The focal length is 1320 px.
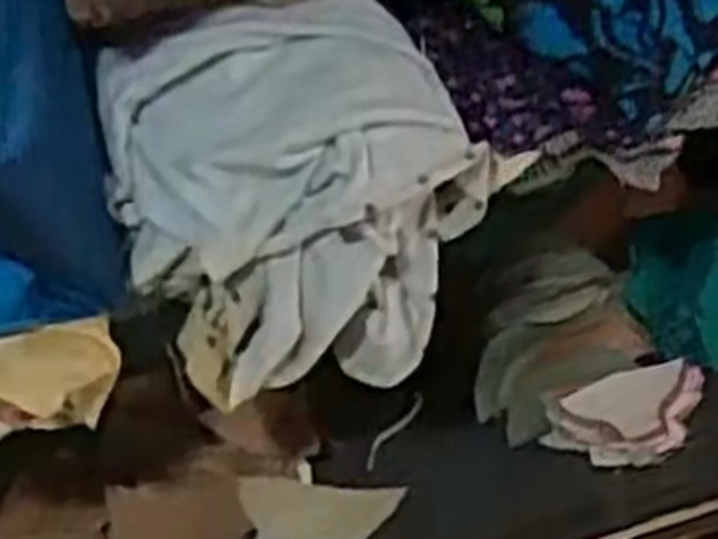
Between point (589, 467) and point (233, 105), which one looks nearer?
point (233, 105)

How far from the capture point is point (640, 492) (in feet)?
2.852

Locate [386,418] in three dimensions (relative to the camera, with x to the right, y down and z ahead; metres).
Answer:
(0.020, 0.105, 0.938)

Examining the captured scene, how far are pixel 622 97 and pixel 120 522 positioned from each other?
457 mm

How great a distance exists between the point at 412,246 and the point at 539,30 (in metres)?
0.140

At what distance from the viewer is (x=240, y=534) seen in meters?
0.892

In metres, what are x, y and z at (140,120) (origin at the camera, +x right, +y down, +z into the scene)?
(-0.112, -0.077, 0.700)

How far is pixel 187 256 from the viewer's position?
0.698 metres

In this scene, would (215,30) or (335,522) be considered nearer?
(215,30)

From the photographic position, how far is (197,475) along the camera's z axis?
904mm

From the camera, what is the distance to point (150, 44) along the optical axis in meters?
0.719

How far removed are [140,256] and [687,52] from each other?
307 mm

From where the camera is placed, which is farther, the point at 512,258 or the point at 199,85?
the point at 512,258

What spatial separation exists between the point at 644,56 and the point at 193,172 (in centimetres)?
24.4

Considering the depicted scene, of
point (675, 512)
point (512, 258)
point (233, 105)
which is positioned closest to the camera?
point (233, 105)

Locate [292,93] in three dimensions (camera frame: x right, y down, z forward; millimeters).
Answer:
(-33, -89, 678)

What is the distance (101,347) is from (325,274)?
4.70 inches

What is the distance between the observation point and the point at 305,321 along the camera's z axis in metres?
0.707

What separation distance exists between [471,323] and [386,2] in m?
0.268

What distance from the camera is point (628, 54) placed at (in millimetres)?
698

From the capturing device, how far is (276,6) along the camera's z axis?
0.720m

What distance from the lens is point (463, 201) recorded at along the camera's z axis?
2.377 ft

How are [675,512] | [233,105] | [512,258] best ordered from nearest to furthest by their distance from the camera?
[233,105] → [675,512] → [512,258]
